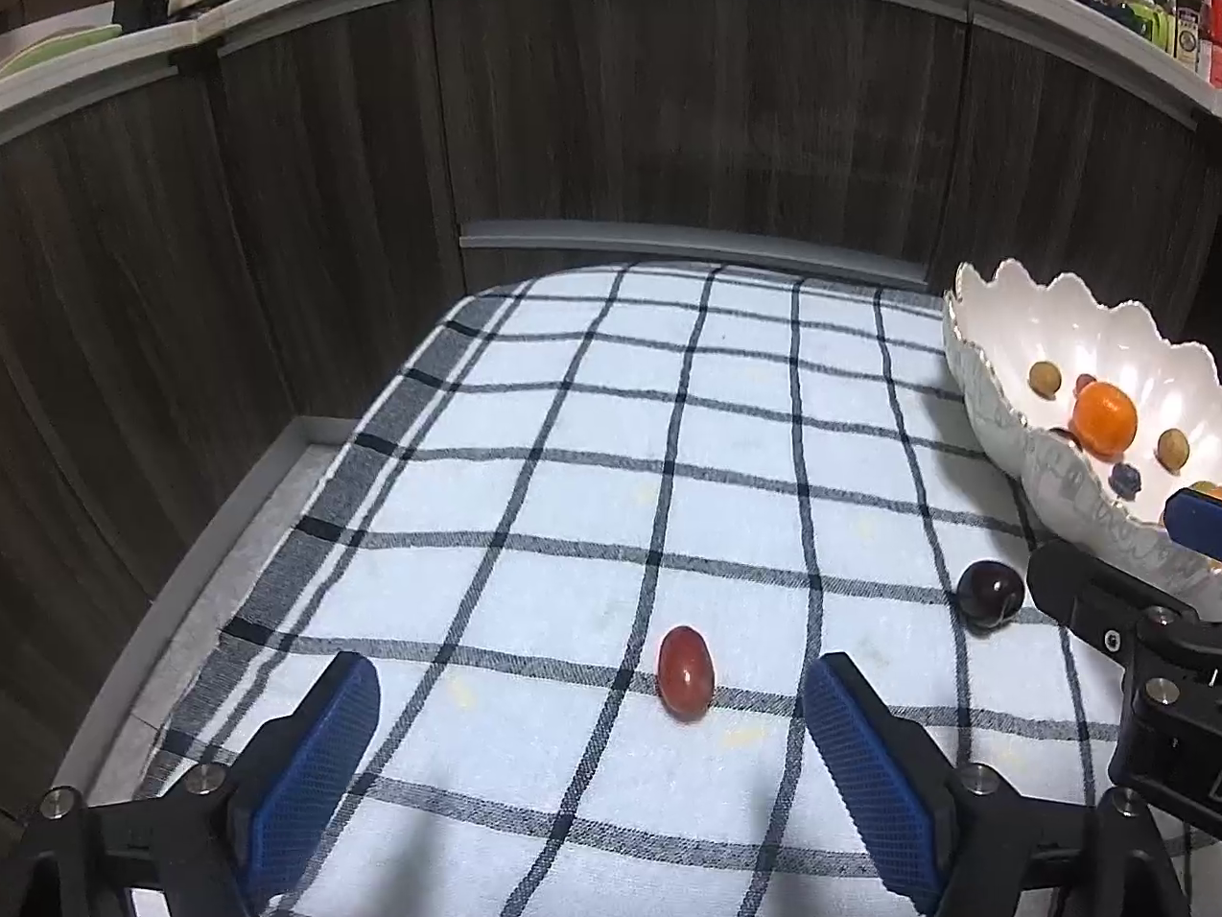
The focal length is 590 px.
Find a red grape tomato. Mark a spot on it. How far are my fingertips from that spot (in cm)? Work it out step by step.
Where the fingertips would meet: at (589, 652), depth ~ 13.1 cm
Red grape tomato: at (684, 670), depth ~ 17.6 cm
Forward = object depth - fingertip depth = 17.6 - 13.1 = 4.5 cm
Right of the fingertips ~ 2.9 cm
Down from the fingertips ~ 1.9 cm
Total distance = sqrt(forward**2 + right**2 + down**2) = sqrt(4.5**2 + 2.9**2 + 1.9**2) = 5.7 cm
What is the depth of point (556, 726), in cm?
17.6
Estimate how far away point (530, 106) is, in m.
0.562
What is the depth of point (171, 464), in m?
0.690
